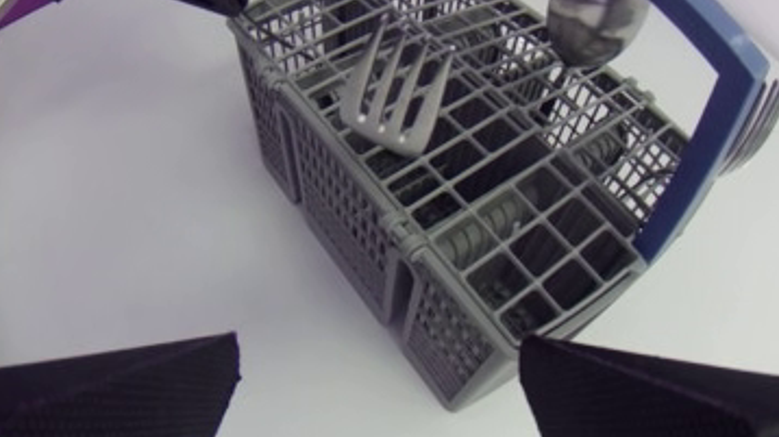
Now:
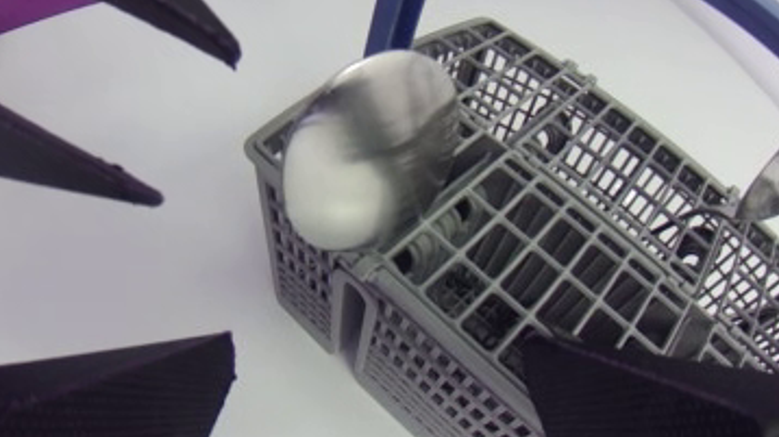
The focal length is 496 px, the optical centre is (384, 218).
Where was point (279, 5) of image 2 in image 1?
out of view
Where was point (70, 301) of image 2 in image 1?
[93, 189]
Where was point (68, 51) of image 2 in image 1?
[56, 30]
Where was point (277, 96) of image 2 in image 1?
hidden
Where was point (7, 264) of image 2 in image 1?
[36, 181]
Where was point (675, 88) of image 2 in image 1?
out of view
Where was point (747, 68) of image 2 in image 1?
out of view
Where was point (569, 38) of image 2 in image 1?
out of view
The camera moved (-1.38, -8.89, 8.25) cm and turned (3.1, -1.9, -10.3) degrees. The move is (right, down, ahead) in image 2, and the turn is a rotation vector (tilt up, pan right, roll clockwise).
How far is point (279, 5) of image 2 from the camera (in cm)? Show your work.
In image 1: out of view, so can't triangulate
Depth ≈ 43.3 cm
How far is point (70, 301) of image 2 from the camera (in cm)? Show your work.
In image 1: (93, 189)
Lens distortion: too large to triangulate
Depth ≈ 24.4 cm
